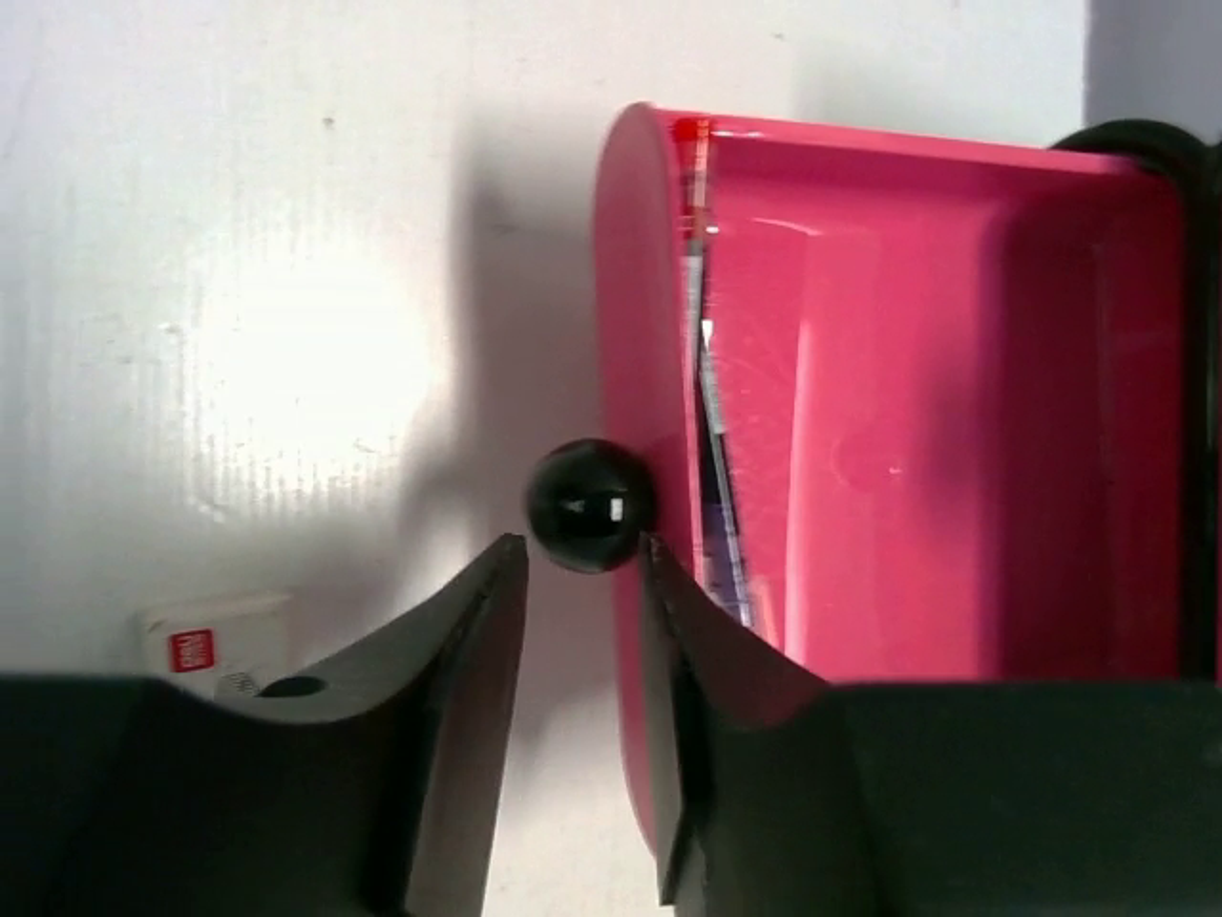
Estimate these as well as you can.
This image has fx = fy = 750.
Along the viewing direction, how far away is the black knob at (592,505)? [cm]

~15.7 cm

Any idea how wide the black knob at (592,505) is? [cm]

~2.8 cm

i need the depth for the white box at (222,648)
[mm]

~160 mm

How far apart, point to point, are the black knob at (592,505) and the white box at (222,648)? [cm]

~8.6 cm

